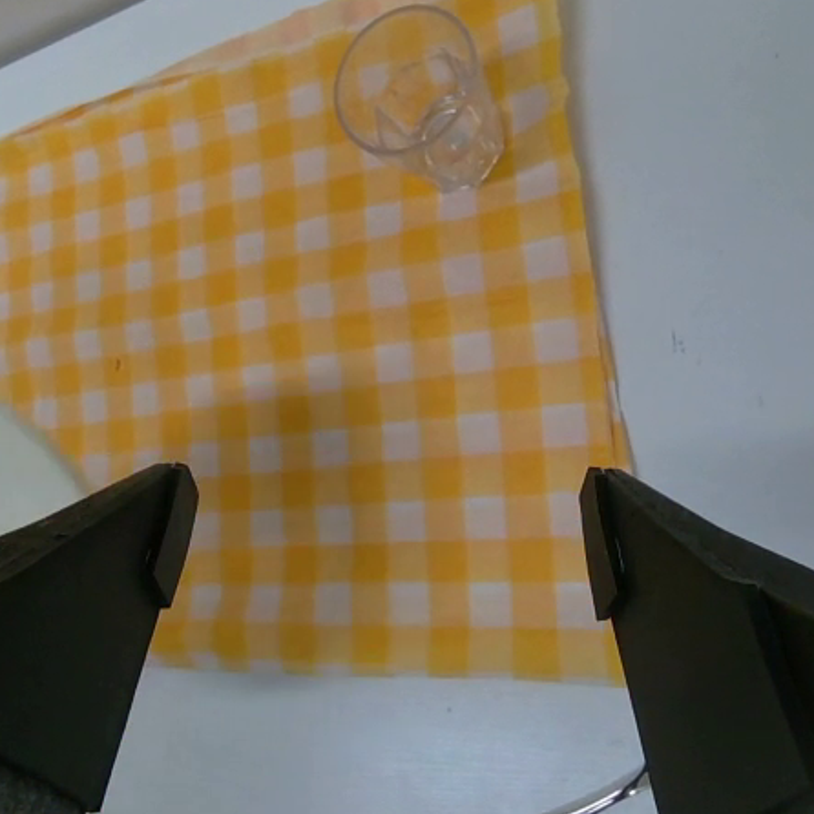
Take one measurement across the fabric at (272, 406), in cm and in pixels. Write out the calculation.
Real span ≈ 44.3 cm
Endpoints: (220, 54), (311, 670)
Span in the image = √((311 − 220)² + (670 − 54)²) = 623 px
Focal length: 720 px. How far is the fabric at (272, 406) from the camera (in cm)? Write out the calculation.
Distance = focal length × real span ÷ span in the image = 720 × 44.3 ÷ 623 = 51.2 cm
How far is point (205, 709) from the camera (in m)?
0.503
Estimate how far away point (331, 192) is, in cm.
49.0
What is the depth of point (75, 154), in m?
0.581
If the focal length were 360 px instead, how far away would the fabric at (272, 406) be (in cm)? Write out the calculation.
Distance = focal length × real span ÷ span in the image = 360 × 44.3 ÷ 623 = 25.6 cm
